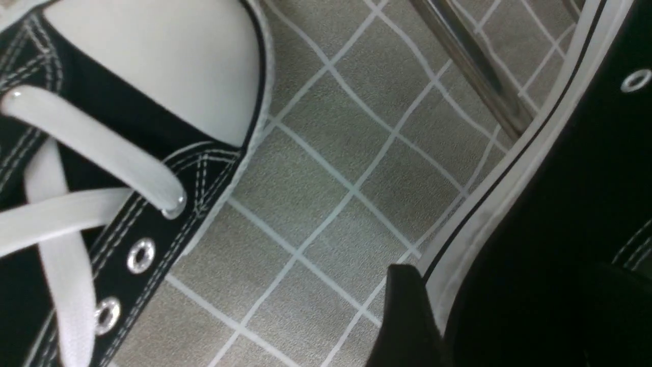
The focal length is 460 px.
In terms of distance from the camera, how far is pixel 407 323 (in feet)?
0.291

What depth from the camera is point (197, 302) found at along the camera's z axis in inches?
7.79

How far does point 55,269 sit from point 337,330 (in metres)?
0.142

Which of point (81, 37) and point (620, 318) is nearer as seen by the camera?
point (620, 318)

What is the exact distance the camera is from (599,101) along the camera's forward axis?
0.124 meters

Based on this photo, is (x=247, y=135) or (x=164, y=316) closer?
(x=247, y=135)

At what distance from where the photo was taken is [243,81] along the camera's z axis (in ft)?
0.517

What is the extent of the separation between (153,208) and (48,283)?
1.27 inches

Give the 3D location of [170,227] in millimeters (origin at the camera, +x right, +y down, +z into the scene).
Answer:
(-48, 12, 141)

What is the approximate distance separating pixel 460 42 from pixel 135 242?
0.667ft

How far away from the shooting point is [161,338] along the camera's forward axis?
0.192 meters

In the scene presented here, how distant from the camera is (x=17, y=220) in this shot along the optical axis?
0.113m

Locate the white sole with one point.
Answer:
(509, 193)

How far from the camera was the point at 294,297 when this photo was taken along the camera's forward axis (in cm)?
21.6

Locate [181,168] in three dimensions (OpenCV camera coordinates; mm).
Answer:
(-45, -6, 141)

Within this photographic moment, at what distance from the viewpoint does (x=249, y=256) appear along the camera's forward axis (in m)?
0.207

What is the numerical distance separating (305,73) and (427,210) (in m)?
0.097

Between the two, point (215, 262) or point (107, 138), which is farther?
point (215, 262)
